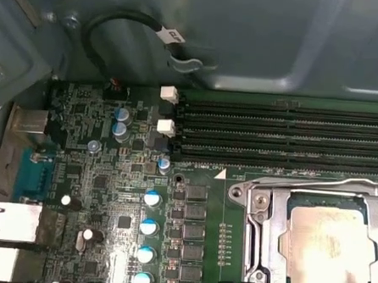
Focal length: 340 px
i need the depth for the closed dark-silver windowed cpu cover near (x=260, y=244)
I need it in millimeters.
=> About 166 mm.
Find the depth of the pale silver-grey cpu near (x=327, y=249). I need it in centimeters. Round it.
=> About 16 cm.
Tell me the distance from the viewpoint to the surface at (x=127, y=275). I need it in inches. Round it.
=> About 7 in.
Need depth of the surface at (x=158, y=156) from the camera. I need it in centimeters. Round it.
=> About 19 cm.
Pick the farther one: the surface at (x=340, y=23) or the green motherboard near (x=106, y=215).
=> The green motherboard near (x=106, y=215).
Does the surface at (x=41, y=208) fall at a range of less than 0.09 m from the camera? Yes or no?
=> No.
